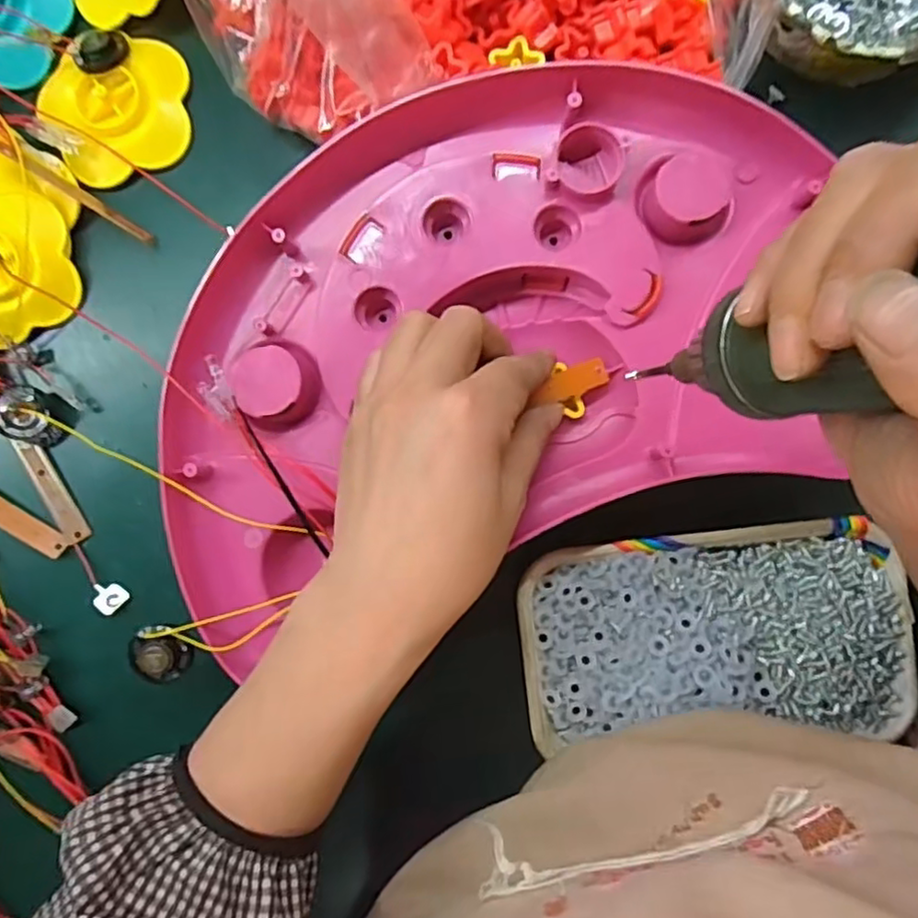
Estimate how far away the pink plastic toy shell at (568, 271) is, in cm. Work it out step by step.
Edges: (171, 359), (827, 179)
Real size ≈ 31.1 cm
Size in pixels = √((827 - 171)² + (359 - 179)²) = 680 px
Focal length ≈ 660 px
Distance from the camera = focal length × real size / size in pixels = 660 × 31.1 / 680 = 30.2 cm
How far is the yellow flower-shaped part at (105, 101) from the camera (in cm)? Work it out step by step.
Edges: (111, 31), (111, 189)
Real size ≈ 8.1 cm
Size in pixels = 189 - 31 = 158 px
Distance from the camera = focal length × real size / size in pixels = 660 × 8.1 / 158 = 33.8 cm
